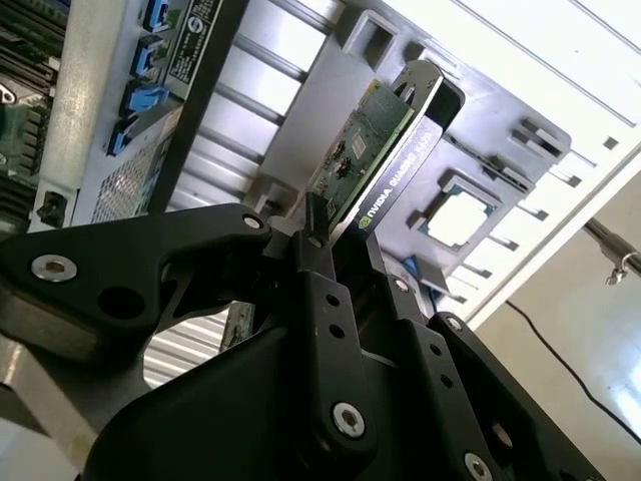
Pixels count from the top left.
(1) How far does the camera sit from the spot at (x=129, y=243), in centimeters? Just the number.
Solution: 7.9
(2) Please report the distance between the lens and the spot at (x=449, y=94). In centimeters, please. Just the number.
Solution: 12.4
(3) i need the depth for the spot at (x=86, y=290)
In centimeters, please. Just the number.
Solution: 6.5
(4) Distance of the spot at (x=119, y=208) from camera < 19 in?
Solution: Yes.
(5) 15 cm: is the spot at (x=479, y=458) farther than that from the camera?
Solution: No.
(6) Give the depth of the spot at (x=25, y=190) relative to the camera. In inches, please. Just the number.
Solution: 13.2
